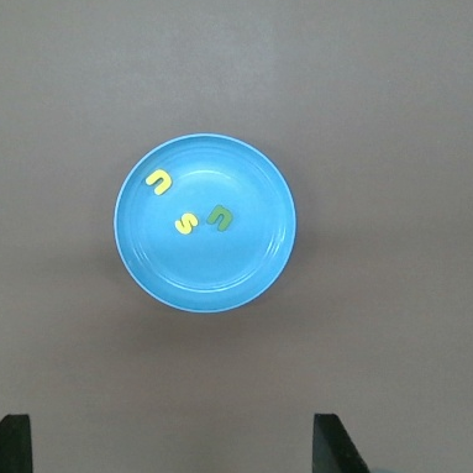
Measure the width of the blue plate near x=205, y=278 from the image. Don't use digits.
twenty centimetres
